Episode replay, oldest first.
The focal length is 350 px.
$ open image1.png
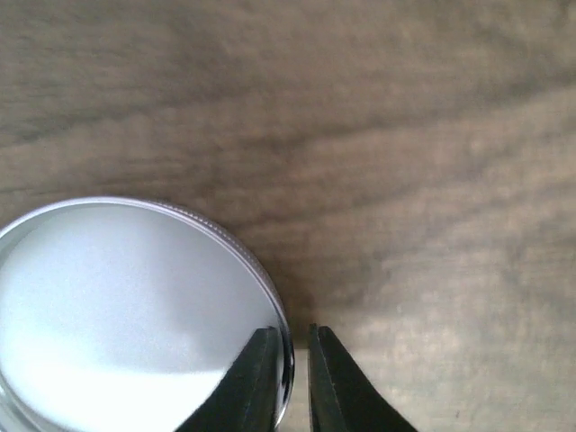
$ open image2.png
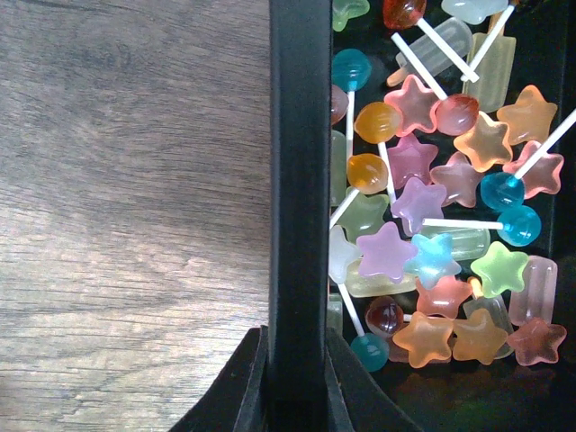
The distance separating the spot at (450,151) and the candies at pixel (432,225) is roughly 0.028m.
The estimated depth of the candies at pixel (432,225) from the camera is 0.131m.
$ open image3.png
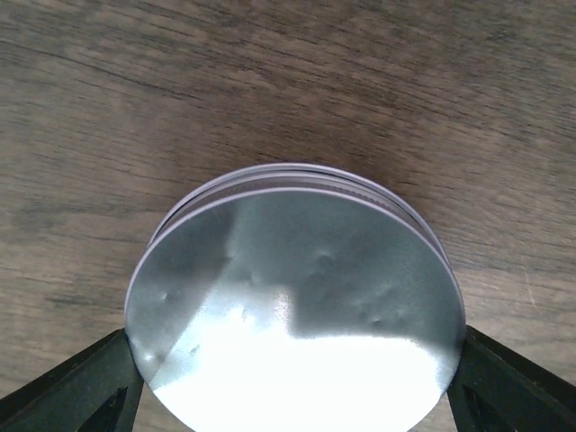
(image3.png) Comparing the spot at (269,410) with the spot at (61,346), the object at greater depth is the spot at (61,346).
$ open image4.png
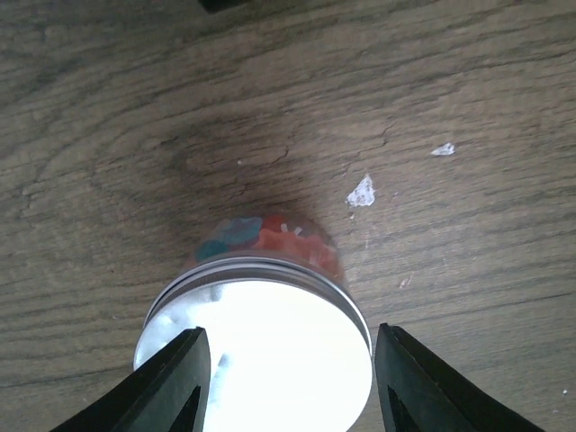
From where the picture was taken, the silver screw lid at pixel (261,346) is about 0.114m away.
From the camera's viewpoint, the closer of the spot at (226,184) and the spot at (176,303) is the spot at (176,303).
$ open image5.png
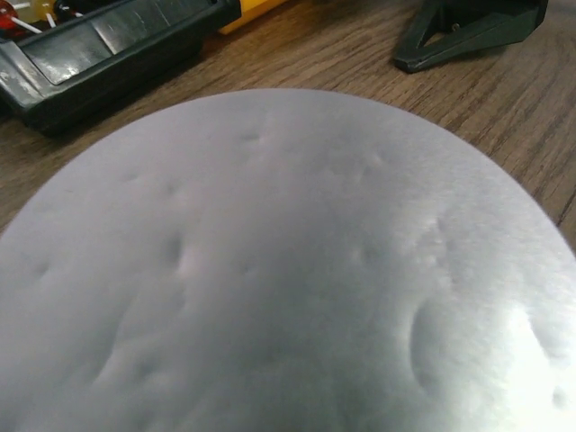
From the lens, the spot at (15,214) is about 0.134m away.
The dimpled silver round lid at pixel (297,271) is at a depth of 0.045m.
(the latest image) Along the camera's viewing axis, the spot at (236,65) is 0.205m out.
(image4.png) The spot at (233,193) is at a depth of 0.168m.
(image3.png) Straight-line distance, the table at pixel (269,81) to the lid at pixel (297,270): 0.048m.
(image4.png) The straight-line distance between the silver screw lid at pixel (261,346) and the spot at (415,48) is 0.134m.
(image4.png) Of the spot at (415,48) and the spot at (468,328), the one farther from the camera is the spot at (468,328).
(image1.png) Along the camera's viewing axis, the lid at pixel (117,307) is 0.095m out.
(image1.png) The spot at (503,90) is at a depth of 0.083m.
